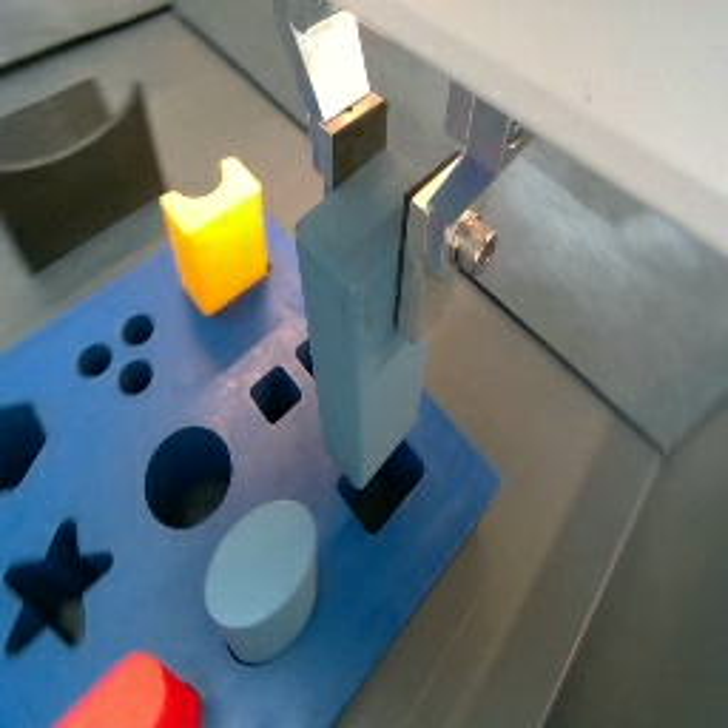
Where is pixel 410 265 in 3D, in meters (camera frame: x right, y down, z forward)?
(0.015, -0.021, 0.124)

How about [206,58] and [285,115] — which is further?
[206,58]

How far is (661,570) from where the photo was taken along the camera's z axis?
238mm

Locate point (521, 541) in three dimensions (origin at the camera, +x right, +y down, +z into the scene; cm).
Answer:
(10.3, 8.1, 27.4)

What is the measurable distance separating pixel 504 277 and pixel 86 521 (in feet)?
1.014

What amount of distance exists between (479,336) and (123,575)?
0.263m

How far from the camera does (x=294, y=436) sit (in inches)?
9.45

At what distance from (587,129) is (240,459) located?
0.203m

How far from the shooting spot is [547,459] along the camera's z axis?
302 millimetres

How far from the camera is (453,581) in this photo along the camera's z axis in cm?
26.0

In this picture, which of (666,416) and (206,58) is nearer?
(666,416)

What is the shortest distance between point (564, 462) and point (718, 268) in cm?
14.1

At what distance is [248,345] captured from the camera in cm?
26.5

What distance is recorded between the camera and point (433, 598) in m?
0.255

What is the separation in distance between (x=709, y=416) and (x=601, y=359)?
0.070 m

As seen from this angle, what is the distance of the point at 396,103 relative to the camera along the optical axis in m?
0.404

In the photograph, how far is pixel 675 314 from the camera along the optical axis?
306 millimetres

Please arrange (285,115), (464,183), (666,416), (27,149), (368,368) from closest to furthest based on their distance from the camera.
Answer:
(464,183)
(368,368)
(666,416)
(27,149)
(285,115)

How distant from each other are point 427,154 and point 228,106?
21.7cm

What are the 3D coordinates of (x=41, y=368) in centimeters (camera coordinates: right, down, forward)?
(-17.6, 0.1, 24.7)

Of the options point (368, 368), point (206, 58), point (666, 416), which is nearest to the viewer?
point (368, 368)

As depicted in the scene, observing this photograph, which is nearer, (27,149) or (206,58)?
(27,149)

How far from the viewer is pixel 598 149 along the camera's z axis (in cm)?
6.1
